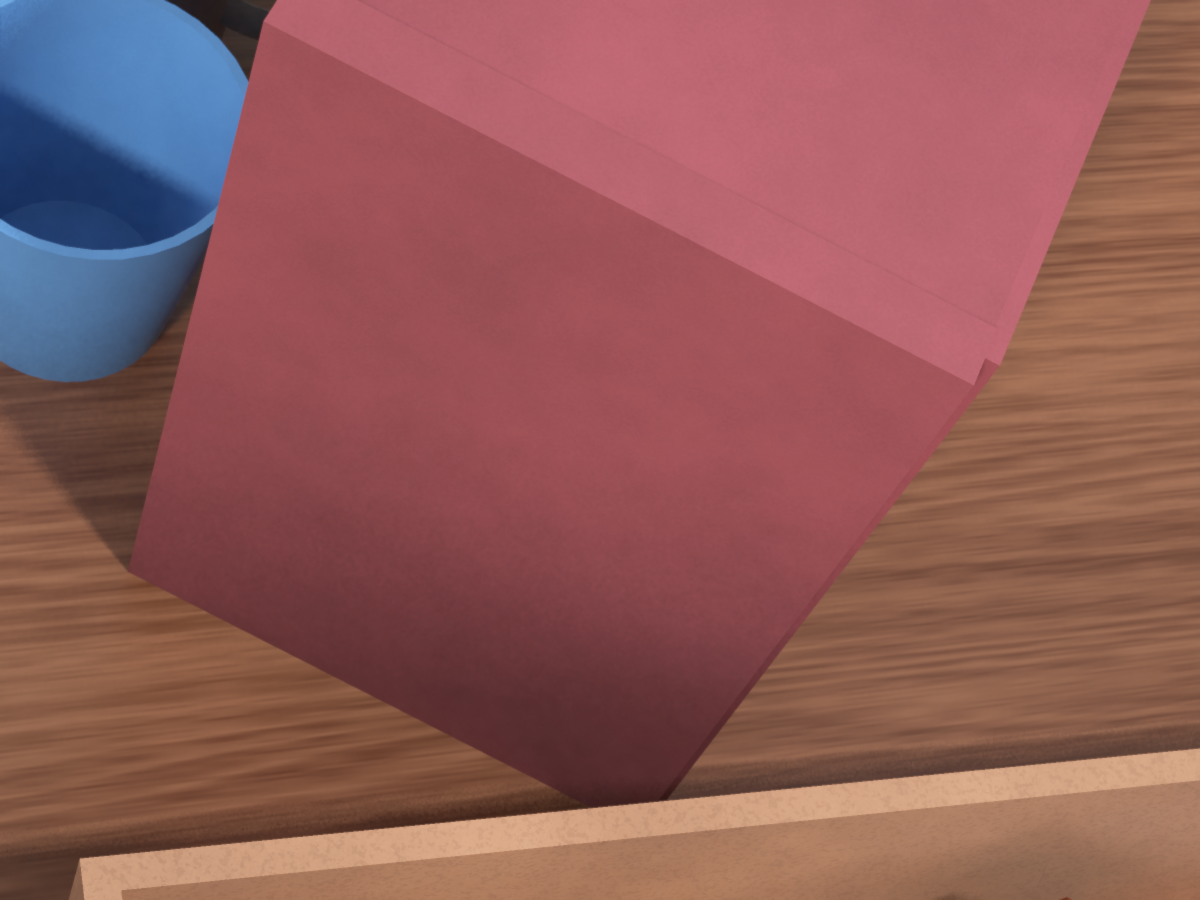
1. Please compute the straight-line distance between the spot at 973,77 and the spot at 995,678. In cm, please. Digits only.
29.3
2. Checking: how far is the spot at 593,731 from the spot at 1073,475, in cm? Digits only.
21.6
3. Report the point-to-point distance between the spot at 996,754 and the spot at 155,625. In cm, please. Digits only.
25.6
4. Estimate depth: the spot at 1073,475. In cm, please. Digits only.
91.1
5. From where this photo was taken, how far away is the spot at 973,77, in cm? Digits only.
62.2
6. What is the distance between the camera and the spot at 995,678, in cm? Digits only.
86.9
